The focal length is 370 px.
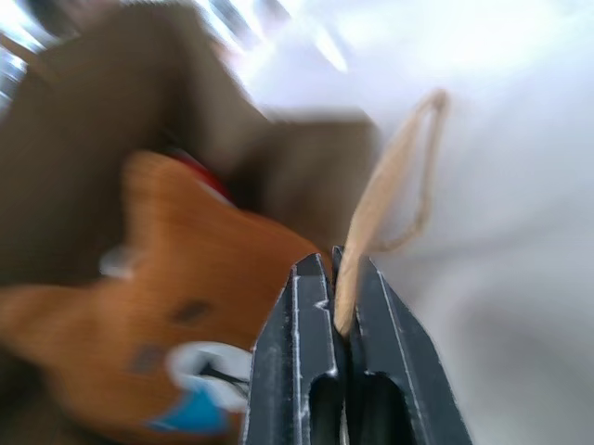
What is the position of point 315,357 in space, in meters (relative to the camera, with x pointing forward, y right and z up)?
(0.060, 0.004, -0.022)

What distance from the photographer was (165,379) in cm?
11.9

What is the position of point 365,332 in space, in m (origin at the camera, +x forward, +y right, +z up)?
(0.064, 0.013, -0.019)

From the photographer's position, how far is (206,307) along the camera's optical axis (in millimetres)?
114

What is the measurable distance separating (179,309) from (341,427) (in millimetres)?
64

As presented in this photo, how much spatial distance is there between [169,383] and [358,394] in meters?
0.081

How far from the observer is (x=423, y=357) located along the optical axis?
0.199ft

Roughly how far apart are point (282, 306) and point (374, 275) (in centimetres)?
2.0

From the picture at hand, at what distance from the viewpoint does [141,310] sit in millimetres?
108

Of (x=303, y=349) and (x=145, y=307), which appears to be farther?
(x=145, y=307)

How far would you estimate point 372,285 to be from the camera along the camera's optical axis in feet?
0.242

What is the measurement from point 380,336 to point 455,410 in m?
0.015

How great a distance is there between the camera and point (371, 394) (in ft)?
0.197

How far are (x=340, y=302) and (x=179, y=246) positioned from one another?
0.059m

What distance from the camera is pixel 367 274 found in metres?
0.076

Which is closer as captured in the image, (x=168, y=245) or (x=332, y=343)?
(x=332, y=343)

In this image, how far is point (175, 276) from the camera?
10.9 centimetres

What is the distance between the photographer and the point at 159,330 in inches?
4.36

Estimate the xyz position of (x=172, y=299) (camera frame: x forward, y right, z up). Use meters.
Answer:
(0.109, -0.036, -0.023)

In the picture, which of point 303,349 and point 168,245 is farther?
point 168,245
